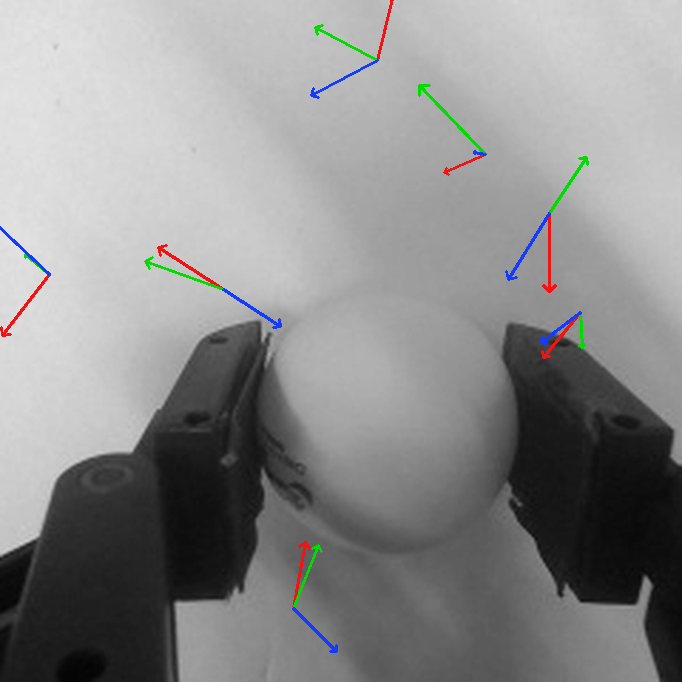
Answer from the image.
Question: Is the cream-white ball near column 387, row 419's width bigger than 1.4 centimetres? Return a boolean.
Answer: True

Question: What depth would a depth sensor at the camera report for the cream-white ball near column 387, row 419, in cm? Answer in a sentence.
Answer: The range from the camera to the cream-white ball near column 387, row 419 is 7.2 centimetres.

